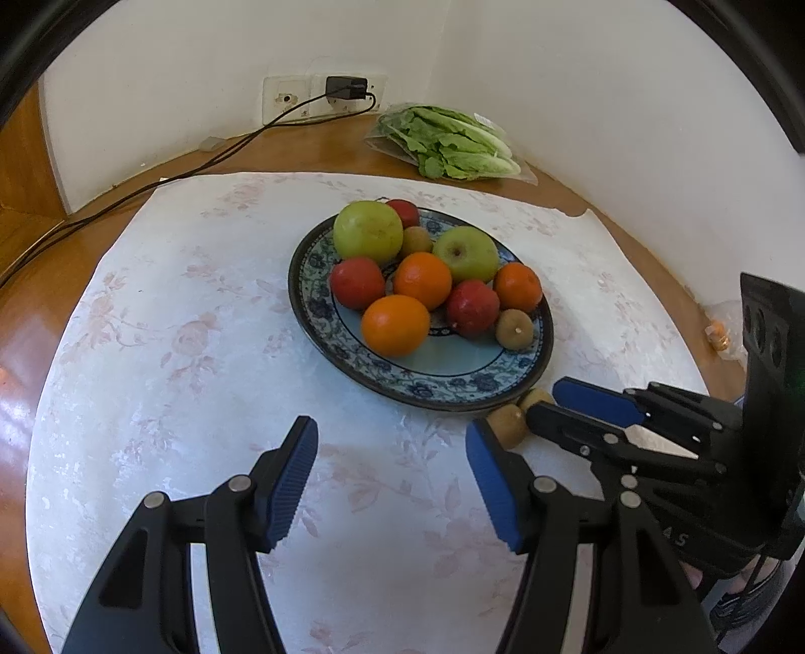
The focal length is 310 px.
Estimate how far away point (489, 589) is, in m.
0.106
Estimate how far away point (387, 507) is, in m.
0.125
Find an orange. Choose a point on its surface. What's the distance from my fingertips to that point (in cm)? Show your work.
Where the fingertips would meet: pixel (389, 424), depth ≈ 13.1 cm
Orange: pixel (395, 325), depth ≈ 14.6 cm
Forward = object depth − fingertip depth = 14.6 − 13.1 = 1.5 cm
Right of the fingertips ≈ 0.3 cm
Down from the fingertips ≈ -4.3 cm
Straight-line distance = √(forward² + right² + down²) = √(1.5² + 0.3² + (-4.3)²) = 4.6 cm
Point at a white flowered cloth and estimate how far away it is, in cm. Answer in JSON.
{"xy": [185, 366], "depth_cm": 14.1}
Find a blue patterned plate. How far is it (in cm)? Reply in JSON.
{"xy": [454, 373], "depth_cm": 16.8}
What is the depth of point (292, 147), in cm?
34.0
